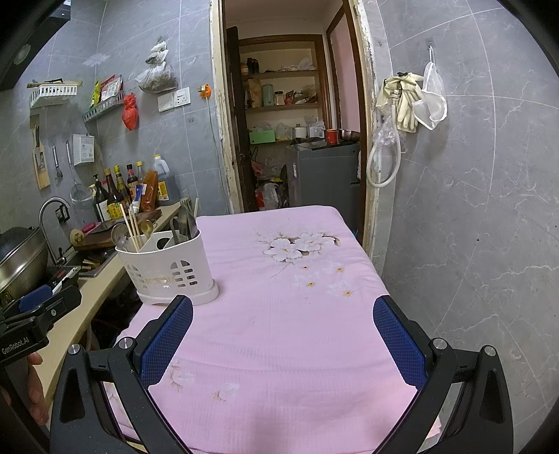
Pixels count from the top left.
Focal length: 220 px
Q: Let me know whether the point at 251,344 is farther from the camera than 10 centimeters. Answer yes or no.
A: yes
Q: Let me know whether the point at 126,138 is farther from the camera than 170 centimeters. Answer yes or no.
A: no
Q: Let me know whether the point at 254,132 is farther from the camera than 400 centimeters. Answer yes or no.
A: no
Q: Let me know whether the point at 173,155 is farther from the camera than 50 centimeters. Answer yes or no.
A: yes
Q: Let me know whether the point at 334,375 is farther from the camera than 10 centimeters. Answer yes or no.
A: yes
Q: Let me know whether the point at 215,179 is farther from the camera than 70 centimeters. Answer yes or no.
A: yes
